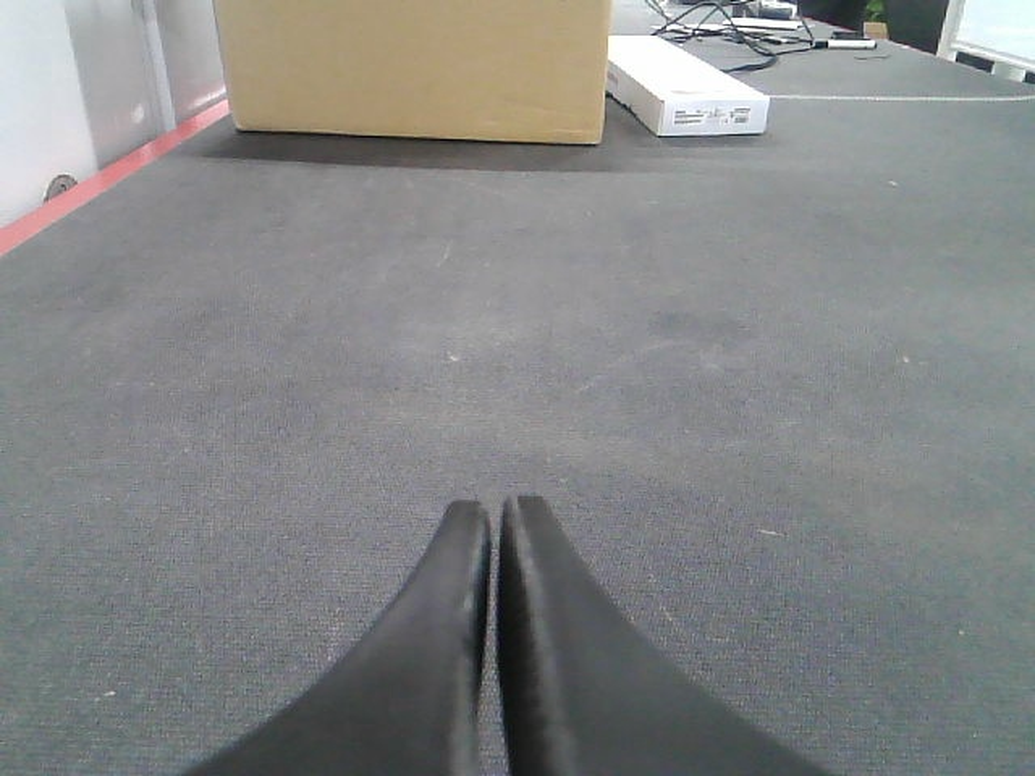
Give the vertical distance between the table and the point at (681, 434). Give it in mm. about 0 mm
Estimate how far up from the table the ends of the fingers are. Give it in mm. about 154 mm
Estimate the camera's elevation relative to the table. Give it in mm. about 238 mm
